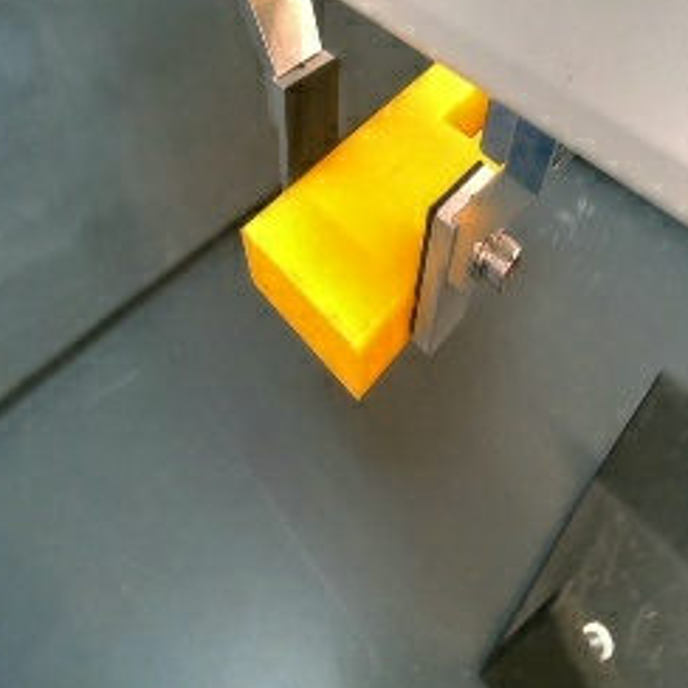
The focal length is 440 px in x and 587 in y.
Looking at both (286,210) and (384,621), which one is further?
(384,621)

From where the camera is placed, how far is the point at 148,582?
175 mm

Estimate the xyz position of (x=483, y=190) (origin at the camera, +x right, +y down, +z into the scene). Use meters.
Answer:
(0.034, -0.028, 0.108)

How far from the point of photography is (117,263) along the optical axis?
0.23 m

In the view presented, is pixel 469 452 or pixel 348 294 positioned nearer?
pixel 348 294

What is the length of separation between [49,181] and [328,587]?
0.646ft

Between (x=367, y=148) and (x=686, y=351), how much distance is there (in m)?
0.18

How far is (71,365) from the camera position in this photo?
0.23 meters

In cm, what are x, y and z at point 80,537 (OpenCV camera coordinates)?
(-11.2, 6.2, 18.5)

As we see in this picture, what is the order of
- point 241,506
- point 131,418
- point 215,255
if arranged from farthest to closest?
point 215,255 > point 131,418 > point 241,506

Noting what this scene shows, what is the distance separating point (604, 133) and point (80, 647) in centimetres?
20.3

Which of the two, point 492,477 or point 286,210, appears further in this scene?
point 492,477

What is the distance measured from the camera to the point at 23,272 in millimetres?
212

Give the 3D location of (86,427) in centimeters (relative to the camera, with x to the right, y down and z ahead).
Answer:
(-12.4, 3.0, 20.9)

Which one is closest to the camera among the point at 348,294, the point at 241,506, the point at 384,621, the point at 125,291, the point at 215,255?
the point at 348,294

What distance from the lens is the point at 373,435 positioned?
0.20 m

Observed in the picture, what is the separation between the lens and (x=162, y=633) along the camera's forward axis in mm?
167

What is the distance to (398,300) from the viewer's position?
0.424 ft

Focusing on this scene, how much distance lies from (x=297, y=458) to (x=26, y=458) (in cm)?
12.7

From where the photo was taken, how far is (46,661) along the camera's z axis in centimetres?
16.4

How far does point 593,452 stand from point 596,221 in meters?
0.12

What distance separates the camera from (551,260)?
0.811ft

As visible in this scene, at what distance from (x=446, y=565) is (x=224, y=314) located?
5.72 inches
